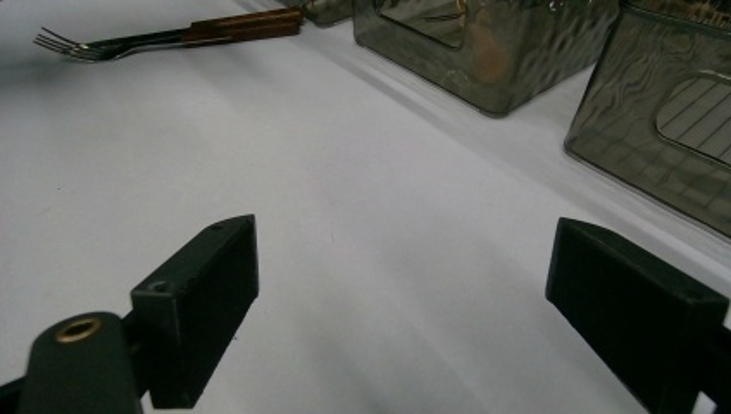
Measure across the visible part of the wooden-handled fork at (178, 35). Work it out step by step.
Actual size ≈ 22.5 cm
Edges: (44, 47), (300, 25)
Apparent size = √((300 − 44)² + (47 − 25)²) = 257 px
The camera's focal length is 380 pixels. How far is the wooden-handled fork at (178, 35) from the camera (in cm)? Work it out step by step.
Distance from the camera = focal length × actual size ÷ apparent size = 380 × 22.5 ÷ 257 = 33.3 cm
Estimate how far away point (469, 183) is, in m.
0.194
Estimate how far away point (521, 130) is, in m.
0.222
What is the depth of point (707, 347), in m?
0.061
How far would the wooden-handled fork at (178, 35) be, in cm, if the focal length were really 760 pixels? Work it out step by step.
Distance from the camera = focal length × actual size ÷ apparent size = 760 × 22.5 ÷ 257 = 66.5 cm
